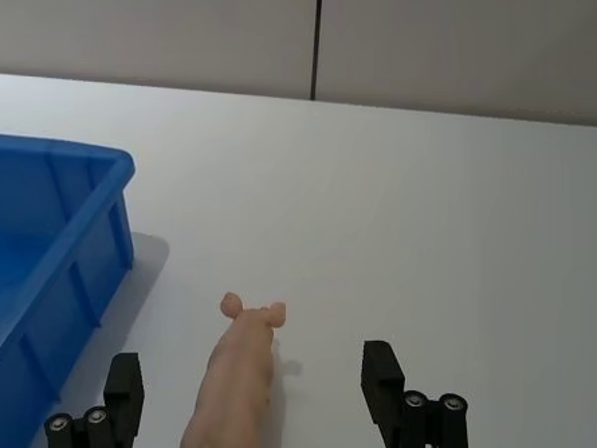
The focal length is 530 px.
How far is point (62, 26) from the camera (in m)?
0.509
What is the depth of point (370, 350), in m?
0.167
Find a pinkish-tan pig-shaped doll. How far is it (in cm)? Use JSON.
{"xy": [222, 436], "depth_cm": 19.1}
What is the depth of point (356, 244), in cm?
33.4
